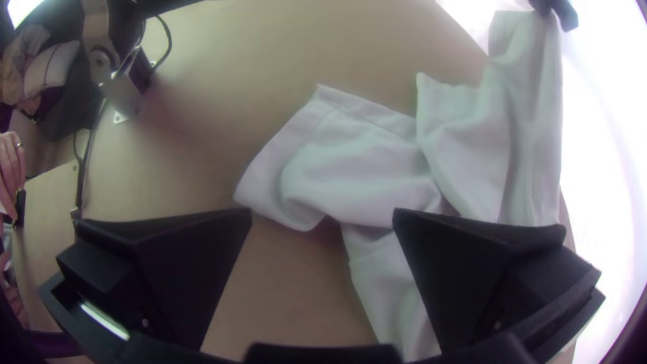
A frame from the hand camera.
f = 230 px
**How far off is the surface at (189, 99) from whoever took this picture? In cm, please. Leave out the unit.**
25.4

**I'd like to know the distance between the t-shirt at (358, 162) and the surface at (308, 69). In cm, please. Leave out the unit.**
15.8

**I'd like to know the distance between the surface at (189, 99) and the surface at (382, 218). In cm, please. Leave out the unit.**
26.2

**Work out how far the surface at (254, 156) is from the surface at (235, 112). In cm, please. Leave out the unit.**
6.3

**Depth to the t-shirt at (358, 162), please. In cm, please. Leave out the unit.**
20.5

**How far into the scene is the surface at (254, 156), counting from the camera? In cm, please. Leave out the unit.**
22.9

